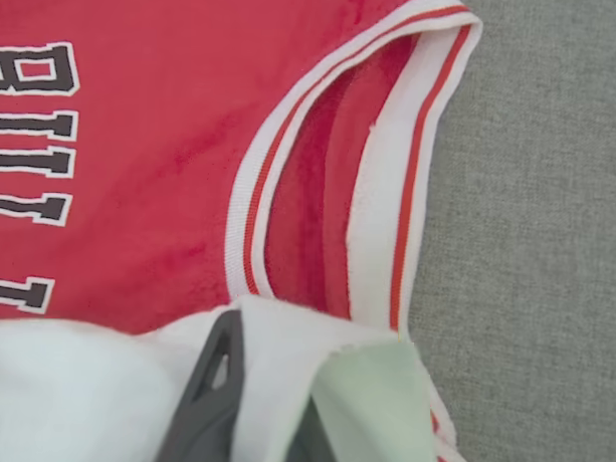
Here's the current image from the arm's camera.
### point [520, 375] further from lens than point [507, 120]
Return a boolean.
False

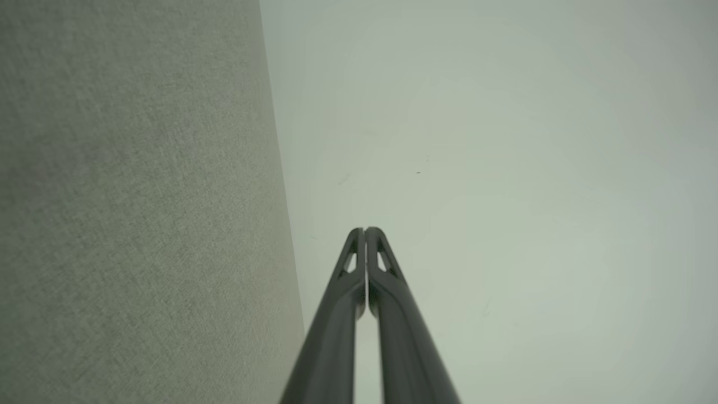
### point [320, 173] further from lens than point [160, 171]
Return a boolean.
True

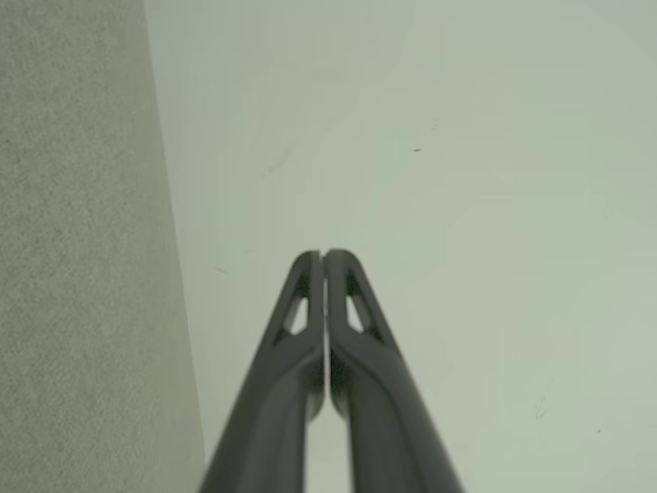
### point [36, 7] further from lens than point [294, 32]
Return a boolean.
False

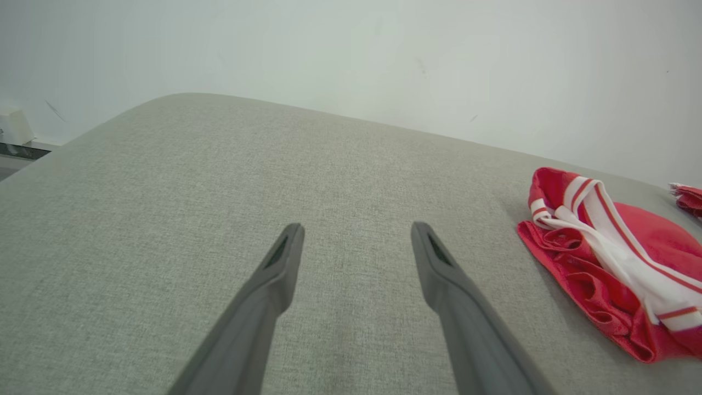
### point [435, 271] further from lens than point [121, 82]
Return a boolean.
False

